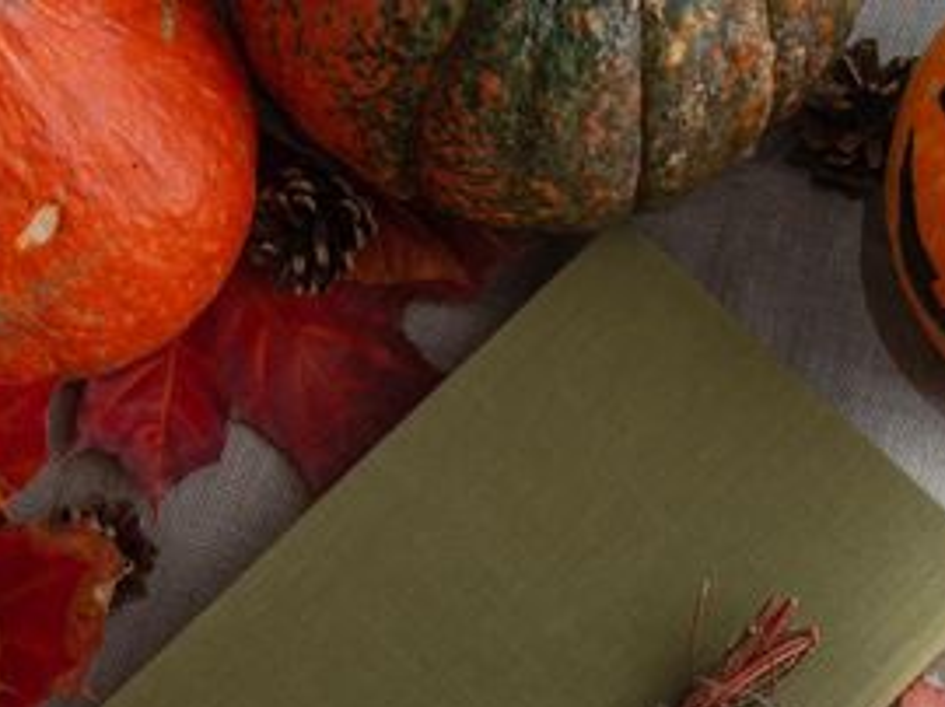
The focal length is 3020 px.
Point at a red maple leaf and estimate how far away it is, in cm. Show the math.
Pixel: (264, 383)
Edges: (82, 428), (414, 348)
Span in pixels = √((414 − 82)² + (428 − 348)²) = 342 px
Actual span ≈ 10.0 cm
Depth = focal length × actual span ÷ span in pixels = 3020 × 10.0 ÷ 342 = 88.3 cm
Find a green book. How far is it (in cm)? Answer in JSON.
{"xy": [537, 673], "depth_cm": 86.7}
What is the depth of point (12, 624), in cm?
84.0
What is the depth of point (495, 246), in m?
0.90
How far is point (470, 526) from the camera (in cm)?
87.0
